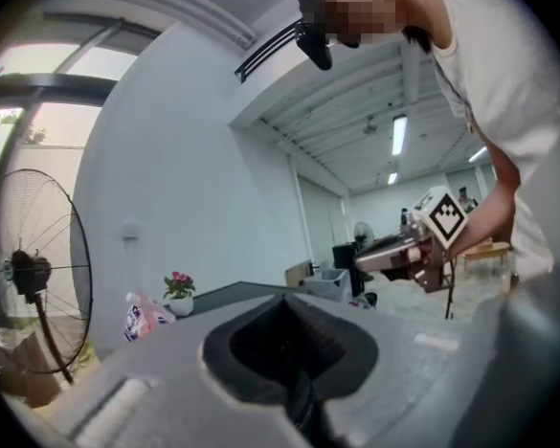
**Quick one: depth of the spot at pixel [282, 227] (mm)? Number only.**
1560

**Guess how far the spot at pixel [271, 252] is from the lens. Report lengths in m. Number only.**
1.406

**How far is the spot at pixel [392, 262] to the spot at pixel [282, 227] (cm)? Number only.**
138.8

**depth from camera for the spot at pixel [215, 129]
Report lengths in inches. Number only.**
40.5

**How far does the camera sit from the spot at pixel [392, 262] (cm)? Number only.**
17.9

